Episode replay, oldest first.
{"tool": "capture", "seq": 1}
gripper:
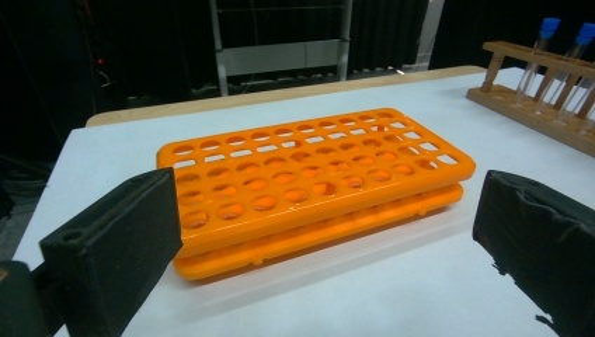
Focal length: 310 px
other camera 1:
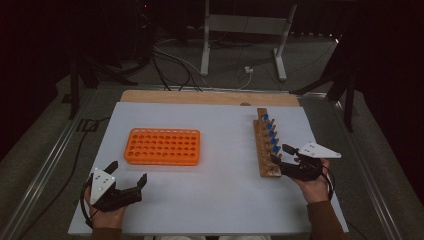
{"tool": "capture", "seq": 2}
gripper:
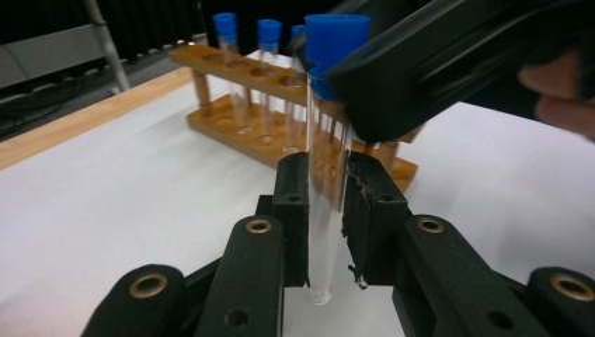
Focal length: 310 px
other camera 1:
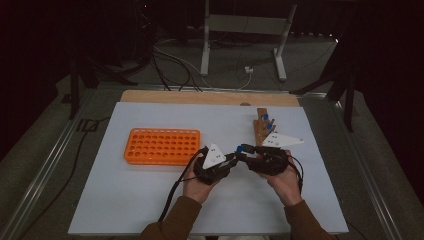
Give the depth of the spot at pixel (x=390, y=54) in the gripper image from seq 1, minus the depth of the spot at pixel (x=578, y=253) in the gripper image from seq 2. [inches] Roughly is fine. 91 inches
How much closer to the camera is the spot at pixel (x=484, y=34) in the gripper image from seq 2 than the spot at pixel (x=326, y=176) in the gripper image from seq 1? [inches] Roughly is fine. 6 inches
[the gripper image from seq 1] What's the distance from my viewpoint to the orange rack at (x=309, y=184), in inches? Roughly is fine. 9 inches
